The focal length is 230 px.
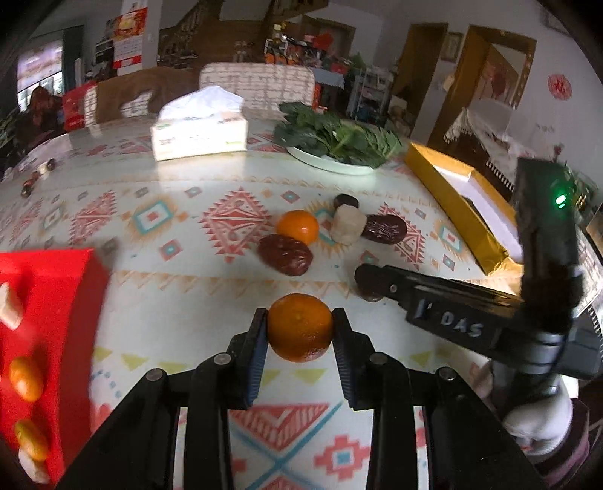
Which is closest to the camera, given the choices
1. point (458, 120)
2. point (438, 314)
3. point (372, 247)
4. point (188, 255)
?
point (438, 314)

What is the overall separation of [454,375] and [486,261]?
0.865 feet

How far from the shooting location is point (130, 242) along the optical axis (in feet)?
0.586

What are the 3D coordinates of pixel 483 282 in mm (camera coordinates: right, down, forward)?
(236, 36, 230)

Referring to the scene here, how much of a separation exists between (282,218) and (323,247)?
0.049 meters

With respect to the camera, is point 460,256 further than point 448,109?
No

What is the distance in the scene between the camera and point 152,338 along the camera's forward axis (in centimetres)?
13.0

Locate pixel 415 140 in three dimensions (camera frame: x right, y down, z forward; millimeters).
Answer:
(1499, -1481, 2492)

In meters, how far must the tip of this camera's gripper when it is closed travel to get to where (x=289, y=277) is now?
0.060

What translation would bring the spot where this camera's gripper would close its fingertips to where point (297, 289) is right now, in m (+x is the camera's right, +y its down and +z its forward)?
(-0.002, -0.007, 0.051)

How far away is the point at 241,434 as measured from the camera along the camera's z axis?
0.341 feet

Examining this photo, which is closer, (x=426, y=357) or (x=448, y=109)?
(x=426, y=357)

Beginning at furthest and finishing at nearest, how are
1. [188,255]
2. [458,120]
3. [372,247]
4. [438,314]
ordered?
[458,120] > [372,247] > [188,255] > [438,314]

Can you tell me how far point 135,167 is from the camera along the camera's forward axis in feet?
0.856

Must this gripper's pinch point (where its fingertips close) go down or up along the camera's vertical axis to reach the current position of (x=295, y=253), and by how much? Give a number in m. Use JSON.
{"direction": "up", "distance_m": 0.036}

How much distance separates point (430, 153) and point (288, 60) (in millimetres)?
2436

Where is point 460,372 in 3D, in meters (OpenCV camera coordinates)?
(0.140, 0.103, 0.148)

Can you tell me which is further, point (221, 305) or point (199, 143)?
point (199, 143)

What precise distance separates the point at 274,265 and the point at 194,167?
0.204m

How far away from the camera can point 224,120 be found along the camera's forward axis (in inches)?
10.83

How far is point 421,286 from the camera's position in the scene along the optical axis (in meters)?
0.105

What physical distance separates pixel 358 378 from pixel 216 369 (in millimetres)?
50

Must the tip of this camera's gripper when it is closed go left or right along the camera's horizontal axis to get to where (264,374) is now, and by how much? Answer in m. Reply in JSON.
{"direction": "left", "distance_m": 0.023}

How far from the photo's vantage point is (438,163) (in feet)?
1.424

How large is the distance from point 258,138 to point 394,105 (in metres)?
3.593

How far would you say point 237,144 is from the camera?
1.000 feet

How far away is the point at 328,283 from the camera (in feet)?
0.626
